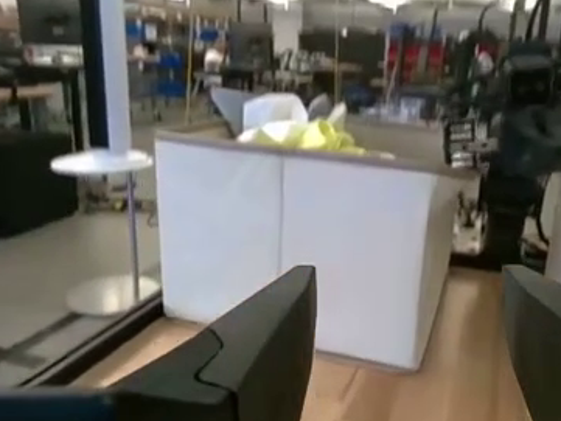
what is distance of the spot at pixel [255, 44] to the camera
491.1 cm

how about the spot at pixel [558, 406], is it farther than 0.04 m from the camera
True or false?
True

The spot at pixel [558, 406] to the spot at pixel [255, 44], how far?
510.9 cm

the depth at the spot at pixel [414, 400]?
43.3 cm

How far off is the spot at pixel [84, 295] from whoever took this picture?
265.8 cm

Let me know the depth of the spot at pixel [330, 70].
471.0 cm

